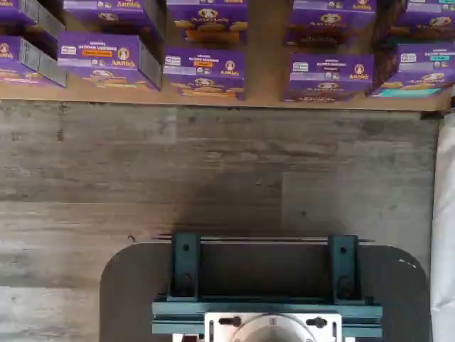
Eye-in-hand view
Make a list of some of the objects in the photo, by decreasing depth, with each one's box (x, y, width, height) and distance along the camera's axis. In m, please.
purple cracker box: [167, 0, 81, 43], 0.799 m
purple cracker box: [286, 0, 90, 46], 0.776 m
purple cracker box: [386, 0, 69, 39], 0.764 m
purple cracker box: [0, 36, 66, 51], 0.749 m
purple cracker box: [58, 32, 104, 58], 0.731 m
purple cracker box: [164, 48, 81, 52], 0.729 m
purple cracker box: [284, 53, 90, 50], 0.722 m
purple cracker box: [373, 43, 82, 55], 0.722 m

